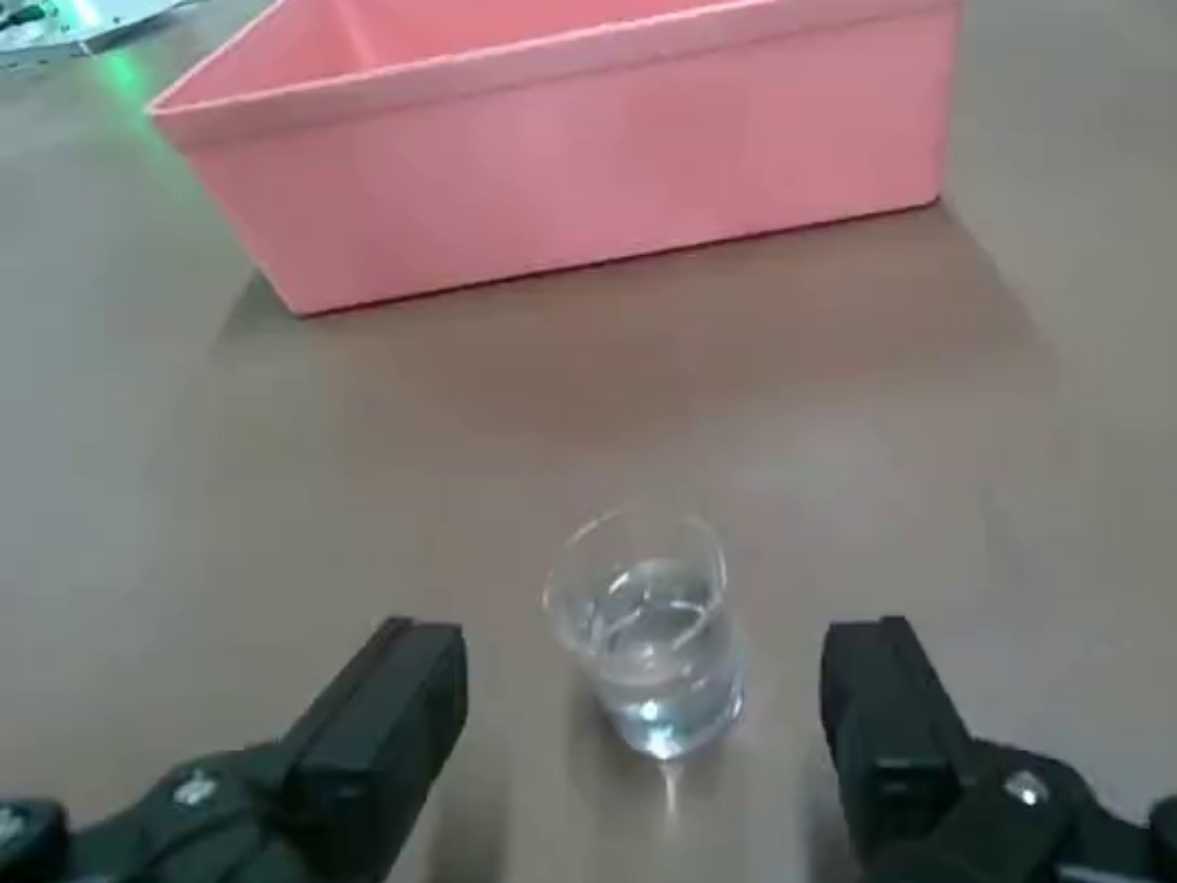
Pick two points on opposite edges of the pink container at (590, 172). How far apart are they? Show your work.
True size ≈ 30.2 cm
Edges: (186, 160), (959, 22)
Size in pixels = √((959 - 186)² + (160 - 22)²) = 785 px
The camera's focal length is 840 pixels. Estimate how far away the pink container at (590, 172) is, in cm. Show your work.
Distance from the camera = focal length × true size / size in pixels = 840 × 30.2 / 785 = 32.3 cm
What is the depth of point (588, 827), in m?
0.187
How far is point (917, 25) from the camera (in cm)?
31.4
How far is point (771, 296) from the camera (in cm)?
33.8
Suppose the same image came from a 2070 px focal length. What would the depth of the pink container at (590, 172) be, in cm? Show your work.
Distance from the camera = focal length × true size / size in pixels = 2070 × 30.2 / 785 = 79.6 cm
